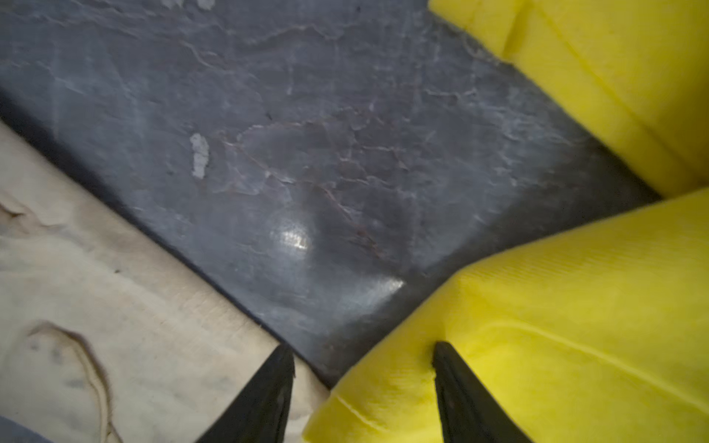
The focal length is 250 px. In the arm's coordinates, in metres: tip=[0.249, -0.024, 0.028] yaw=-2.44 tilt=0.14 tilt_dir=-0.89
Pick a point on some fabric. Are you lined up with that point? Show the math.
Fabric: pixel (616, 57)
Spot straight below the gripper: (357, 322)
Error right in the image ≈ 0.076 m
Error up in the image ≈ 0.097 m
Image right, in the arm's axes = (cos(yaw), sin(yaw)) = (cos(-2.44), sin(-2.44)) = (-0.764, -0.645)
Image up, in the arm's axes = (-sin(yaw), cos(yaw)) = (0.645, -0.764)
Move = error right × image right + error up × image up = 0.076 × (-0.764, -0.645) + 0.097 × (0.645, -0.764) = (0.005, -0.123) m
Goal = tip + move = (0.249, -0.024) + (0.005, -0.123) = (0.254, -0.147) m
Length of the move = √(0.005² + (-0.123)²) = 0.123 m
Lined up (within 0.02 m)? 0.123 ≥ 0.02, so no
